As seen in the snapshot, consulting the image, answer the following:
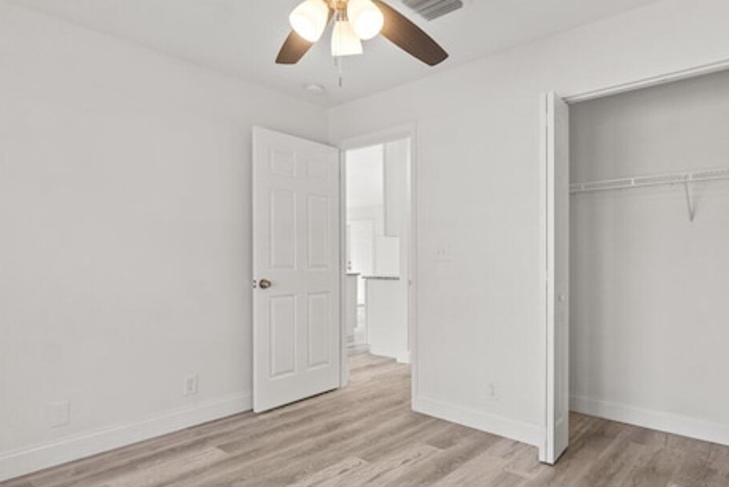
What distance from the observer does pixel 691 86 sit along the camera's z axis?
9.53 ft

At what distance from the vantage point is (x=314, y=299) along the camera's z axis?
13.3 ft

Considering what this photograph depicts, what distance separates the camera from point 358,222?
1033 centimetres

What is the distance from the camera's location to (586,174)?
3.40 metres

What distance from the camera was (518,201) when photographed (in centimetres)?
304

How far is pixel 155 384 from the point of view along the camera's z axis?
328 cm

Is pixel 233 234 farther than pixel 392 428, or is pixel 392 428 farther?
pixel 233 234

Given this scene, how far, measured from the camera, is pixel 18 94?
2879 millimetres

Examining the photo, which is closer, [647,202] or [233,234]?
[647,202]

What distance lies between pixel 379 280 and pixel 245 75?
9.33 feet

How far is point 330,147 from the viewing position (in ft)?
13.9

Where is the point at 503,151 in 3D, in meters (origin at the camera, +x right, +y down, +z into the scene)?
(0.97, -0.62, 3.13)

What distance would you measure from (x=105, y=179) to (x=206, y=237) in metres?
0.73

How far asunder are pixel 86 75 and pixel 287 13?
1.31 metres

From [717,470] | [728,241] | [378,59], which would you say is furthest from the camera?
[378,59]

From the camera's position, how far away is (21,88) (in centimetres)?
289

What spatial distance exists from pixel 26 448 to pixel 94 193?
1524 mm

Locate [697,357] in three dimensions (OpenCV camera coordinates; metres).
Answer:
(2.23, 0.76, 2.81)

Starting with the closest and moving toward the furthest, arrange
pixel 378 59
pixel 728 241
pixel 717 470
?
pixel 717 470 → pixel 728 241 → pixel 378 59

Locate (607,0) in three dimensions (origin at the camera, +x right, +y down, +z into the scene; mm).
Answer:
(1352, -1339, 2518)

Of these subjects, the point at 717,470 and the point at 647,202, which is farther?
the point at 647,202

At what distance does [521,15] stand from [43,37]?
2.76 m

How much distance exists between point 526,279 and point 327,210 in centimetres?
192
